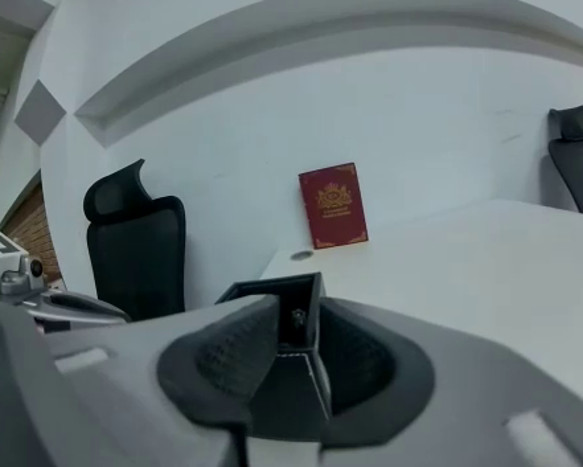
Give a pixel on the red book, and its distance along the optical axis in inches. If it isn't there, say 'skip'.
(335, 207), 20.8 in
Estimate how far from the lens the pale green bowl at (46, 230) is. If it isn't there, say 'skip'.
skip
